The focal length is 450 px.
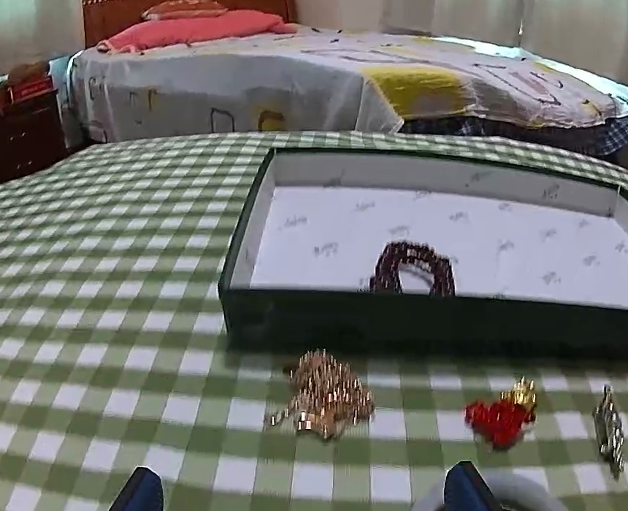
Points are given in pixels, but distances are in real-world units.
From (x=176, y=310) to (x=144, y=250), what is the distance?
0.080 metres

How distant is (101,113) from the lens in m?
1.644

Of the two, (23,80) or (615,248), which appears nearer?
(615,248)

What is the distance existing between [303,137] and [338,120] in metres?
0.176

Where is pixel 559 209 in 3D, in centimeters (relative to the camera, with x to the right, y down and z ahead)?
(22.8, -5.4, 37.6)

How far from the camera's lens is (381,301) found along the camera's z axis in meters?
0.190

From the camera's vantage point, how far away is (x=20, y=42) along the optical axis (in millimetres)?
1754

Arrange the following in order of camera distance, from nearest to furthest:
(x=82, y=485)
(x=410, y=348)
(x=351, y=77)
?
(x=82, y=485), (x=410, y=348), (x=351, y=77)

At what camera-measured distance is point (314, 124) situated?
73.7 cm

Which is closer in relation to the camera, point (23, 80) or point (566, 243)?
point (566, 243)

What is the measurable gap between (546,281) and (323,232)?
155 millimetres

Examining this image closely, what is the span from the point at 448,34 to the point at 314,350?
2.133 meters

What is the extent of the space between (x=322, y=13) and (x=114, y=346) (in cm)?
289.8

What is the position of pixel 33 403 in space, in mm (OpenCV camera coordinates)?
(-136, 64, 176)

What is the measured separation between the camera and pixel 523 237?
31.8cm

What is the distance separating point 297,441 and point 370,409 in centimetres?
3.4

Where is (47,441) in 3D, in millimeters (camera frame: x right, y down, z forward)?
(-117, 75, 157)

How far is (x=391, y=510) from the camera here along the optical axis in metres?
0.138

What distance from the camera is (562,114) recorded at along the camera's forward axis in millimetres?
1059

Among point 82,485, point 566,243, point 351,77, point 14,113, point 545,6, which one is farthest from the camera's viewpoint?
point 14,113

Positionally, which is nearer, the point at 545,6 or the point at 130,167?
the point at 130,167

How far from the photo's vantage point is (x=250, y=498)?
0.463ft

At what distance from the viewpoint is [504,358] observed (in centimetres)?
20.7
